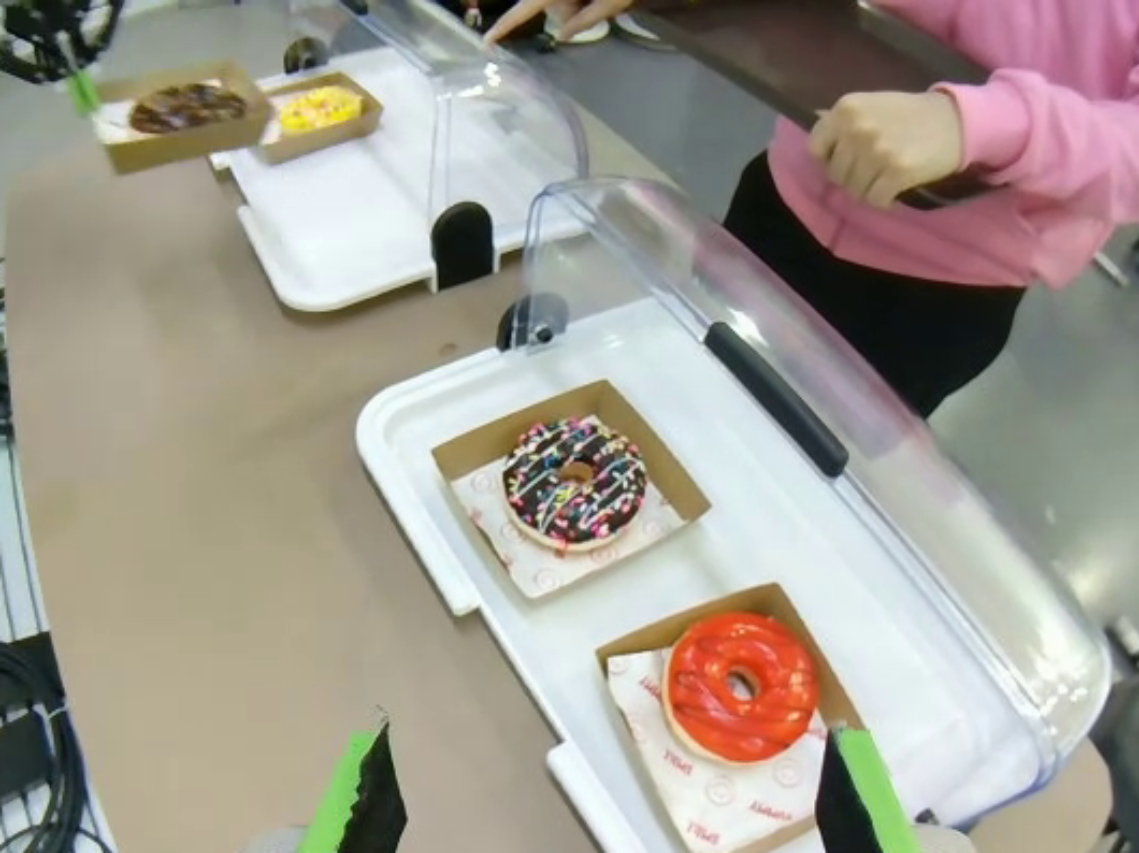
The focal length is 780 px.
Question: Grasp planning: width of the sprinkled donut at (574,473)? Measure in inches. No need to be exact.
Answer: 4in.

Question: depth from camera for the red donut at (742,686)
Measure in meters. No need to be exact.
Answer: 0.45m.

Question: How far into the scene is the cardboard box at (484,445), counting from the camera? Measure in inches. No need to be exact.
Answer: 21in.

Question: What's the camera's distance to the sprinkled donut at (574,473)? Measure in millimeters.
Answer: 500mm.

